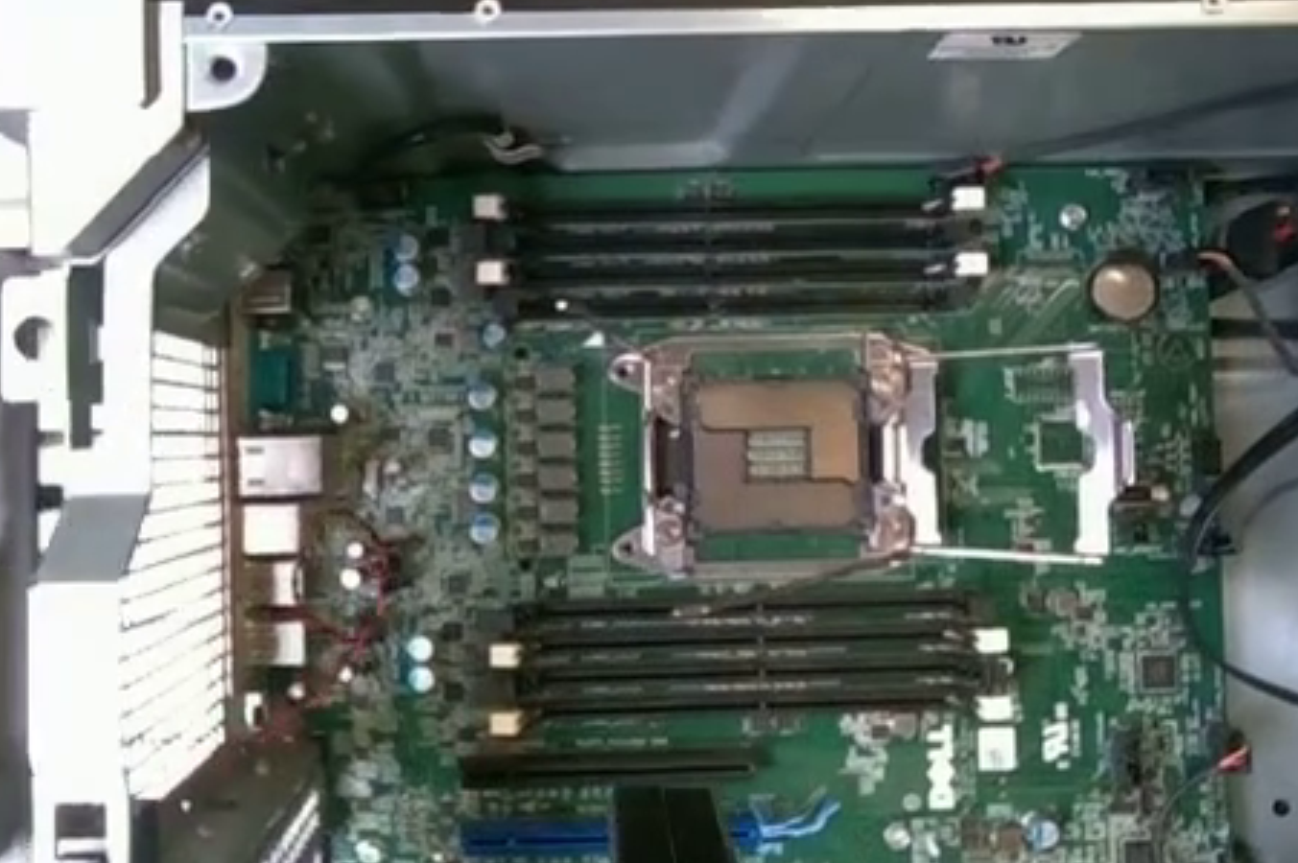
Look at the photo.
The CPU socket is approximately 8.6 cm in width.
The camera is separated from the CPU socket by 35.9 cm.
